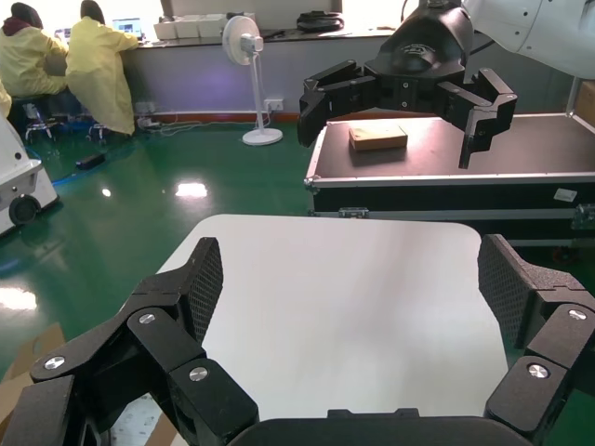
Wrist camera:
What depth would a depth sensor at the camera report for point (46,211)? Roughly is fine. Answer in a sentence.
From the lens, point (46,211) is about 2.6 m away.

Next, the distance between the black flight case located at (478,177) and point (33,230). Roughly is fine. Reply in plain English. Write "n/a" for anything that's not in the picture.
Straight-line distance, the black flight case located at (478,177) to point (33,230): 2.4 m.

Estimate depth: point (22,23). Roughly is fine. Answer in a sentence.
Measured from the camera, point (22,23) is 3.6 m away.

